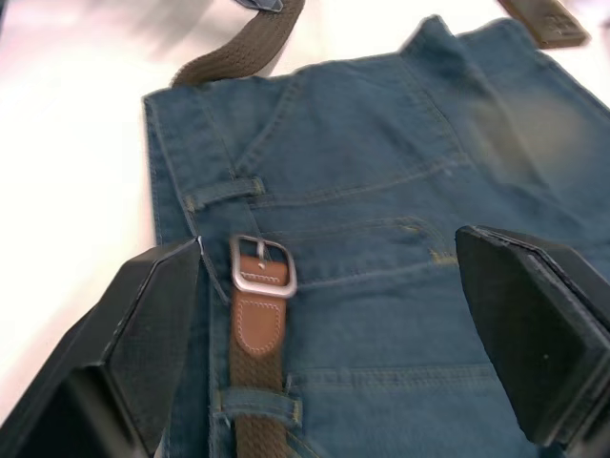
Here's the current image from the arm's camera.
does the camera sit more than 60 cm from the spot at (517, 168)
Answer yes or no.
no
How far into the scene is the spot at (141, 139), counting from the camera? Answer in a sentence.
By my estimate, the spot at (141, 139) is 27.9 cm from the camera.
am i right that the spot at (330, 152) is further from camera than the buckle seen at (262, 268)
Answer yes or no.
yes
Roughly how far is the spot at (245, 123) from the buckle seen at (262, 268) in the actual scene? Answer in a sentence.
The distance separating the spot at (245, 123) and the buckle seen at (262, 268) is roughly 12.7 cm.
Check: the spot at (245, 123) nearer than 15 cm to camera? Answer yes or no.
no
